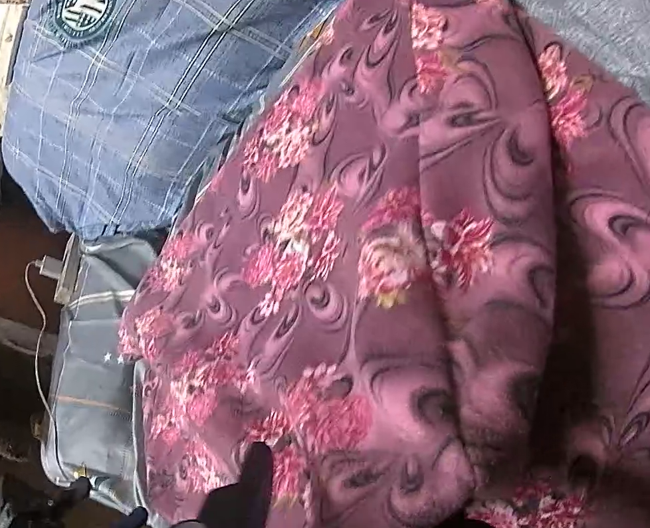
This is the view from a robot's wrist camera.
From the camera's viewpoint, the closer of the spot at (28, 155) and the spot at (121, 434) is the spot at (121, 434).
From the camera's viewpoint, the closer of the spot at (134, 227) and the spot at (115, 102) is the spot at (115, 102).
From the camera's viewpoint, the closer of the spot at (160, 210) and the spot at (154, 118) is the spot at (154, 118).
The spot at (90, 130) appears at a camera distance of 0.584 metres.
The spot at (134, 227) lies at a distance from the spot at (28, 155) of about 0.291 metres.
